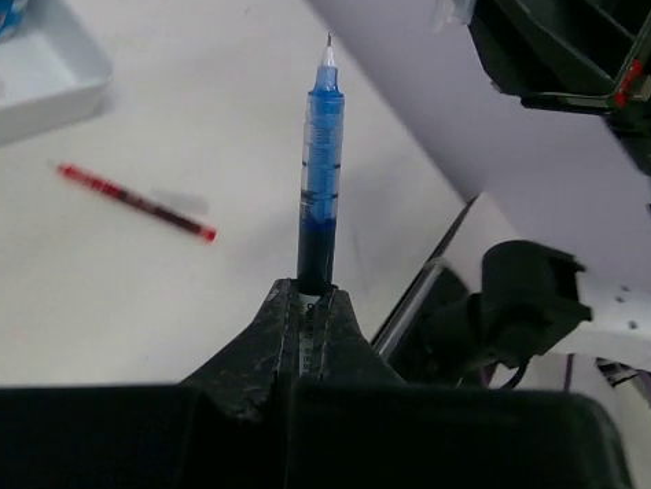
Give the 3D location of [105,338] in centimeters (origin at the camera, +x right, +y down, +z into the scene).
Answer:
(-13.3, 5.7, 32.7)

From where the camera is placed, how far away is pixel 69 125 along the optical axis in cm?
37.8

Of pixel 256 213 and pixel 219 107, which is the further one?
pixel 219 107

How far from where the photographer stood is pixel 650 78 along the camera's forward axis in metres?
0.216

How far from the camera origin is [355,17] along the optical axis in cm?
69.9

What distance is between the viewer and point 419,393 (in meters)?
0.034

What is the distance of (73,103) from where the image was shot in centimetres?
35.7

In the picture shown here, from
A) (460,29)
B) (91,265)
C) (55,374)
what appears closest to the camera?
(55,374)

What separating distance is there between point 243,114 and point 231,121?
0.020 meters

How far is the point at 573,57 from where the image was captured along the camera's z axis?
0.676ft

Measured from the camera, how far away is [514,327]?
0.405 m

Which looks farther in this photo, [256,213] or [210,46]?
[210,46]

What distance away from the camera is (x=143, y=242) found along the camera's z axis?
0.373 meters

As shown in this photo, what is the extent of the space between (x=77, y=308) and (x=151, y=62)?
234 mm

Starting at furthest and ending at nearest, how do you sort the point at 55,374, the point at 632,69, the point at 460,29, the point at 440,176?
the point at 440,176
the point at 460,29
the point at 55,374
the point at 632,69

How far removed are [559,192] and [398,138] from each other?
0.718 feet

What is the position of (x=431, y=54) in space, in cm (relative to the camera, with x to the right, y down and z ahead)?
(13.5, -24.0, 67.6)

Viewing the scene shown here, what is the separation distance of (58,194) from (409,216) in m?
0.371

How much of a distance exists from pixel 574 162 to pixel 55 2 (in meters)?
0.576

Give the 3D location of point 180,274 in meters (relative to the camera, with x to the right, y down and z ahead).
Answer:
(-0.102, 0.021, 0.381)

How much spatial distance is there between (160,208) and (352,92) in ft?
1.106

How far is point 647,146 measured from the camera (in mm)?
289

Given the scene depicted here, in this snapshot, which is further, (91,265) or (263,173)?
(263,173)
